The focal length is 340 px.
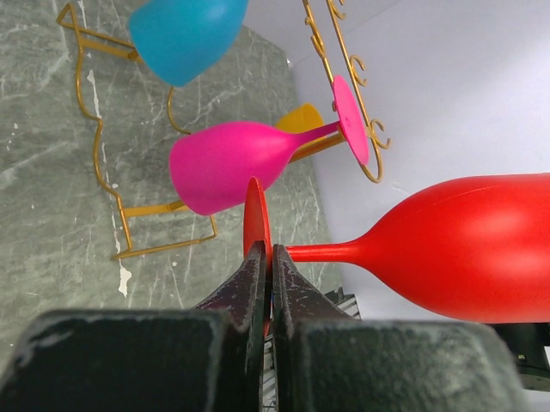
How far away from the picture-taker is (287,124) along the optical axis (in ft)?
2.054

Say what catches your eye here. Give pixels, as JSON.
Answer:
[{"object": "red wine glass", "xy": [473, 245]}, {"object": "blue glass", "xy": [185, 34]}, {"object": "wine glass rack", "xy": [154, 209]}, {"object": "smooth pink glass", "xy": [224, 163]}]

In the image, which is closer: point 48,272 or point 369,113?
point 48,272

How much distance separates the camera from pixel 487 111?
28.95 inches

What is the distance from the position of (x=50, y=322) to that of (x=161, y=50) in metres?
0.330

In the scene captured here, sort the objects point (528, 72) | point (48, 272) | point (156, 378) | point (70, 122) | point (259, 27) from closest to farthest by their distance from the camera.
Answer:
1. point (156, 378)
2. point (48, 272)
3. point (70, 122)
4. point (528, 72)
5. point (259, 27)

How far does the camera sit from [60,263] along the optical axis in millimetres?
385

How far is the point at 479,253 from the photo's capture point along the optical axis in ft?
0.485

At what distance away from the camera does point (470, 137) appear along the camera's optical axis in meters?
0.756

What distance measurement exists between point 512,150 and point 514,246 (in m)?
0.711

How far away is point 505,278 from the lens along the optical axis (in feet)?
0.479

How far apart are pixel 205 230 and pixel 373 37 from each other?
696 millimetres

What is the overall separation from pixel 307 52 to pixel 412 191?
0.522 m

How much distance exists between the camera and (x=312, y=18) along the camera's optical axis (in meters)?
0.286

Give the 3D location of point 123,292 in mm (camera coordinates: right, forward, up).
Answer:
(-196, 434, -109)

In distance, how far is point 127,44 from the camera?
54.1 cm

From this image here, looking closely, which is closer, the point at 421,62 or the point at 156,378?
the point at 156,378

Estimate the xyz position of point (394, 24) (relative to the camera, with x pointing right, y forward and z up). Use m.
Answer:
(0.307, 0.853, 0.472)
